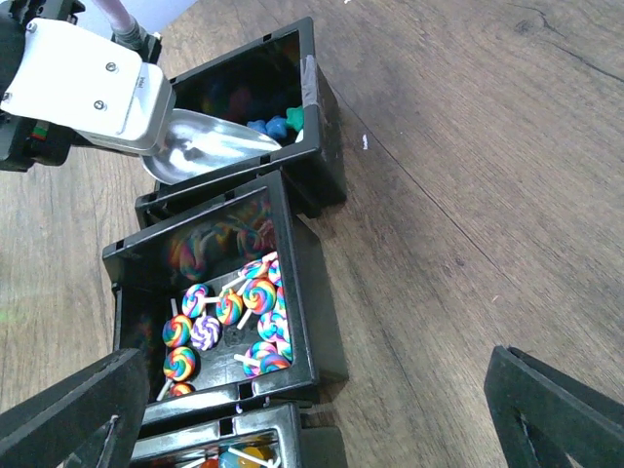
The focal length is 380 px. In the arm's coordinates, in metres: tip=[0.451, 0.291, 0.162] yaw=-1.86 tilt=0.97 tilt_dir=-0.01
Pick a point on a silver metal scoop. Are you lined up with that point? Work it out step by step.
Silver metal scoop: at (205, 143)
Spot straight below the gripper: (411, 403)
Offset right in the image ≈ -0.129 m
Offset up in the image ≈ 0.183 m
Image right, in the arm's axes = (cos(yaw), sin(yaw)) = (cos(-1.86), sin(-1.86)) = (-0.285, -0.958)
Image up, in the arm's axes = (-sin(yaw), cos(yaw)) = (0.958, -0.285)
Move = offset right × image right + offset up × image up = -0.129 × (-0.285, -0.958) + 0.183 × (0.958, -0.285) = (0.212, 0.071) m
Target = tip + move = (0.451, 0.291) + (0.212, 0.071) = (0.663, 0.362) m
Length of the move = √(0.212² + 0.071²) = 0.224 m
Lined up (within 0.02 m)? 0.224 ≥ 0.02, so no
